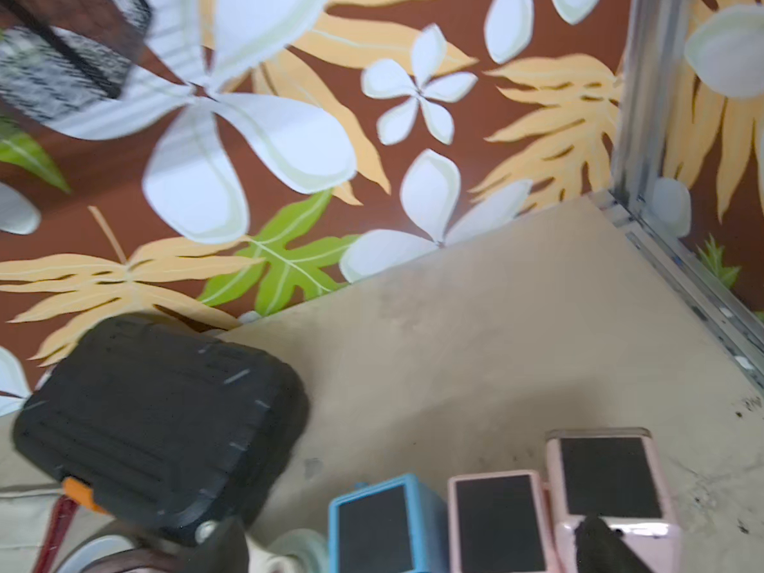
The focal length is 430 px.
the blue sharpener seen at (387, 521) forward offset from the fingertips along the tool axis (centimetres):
10
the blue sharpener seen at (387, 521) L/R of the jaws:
left
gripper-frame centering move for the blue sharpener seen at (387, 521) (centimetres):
left by 1, down by 12
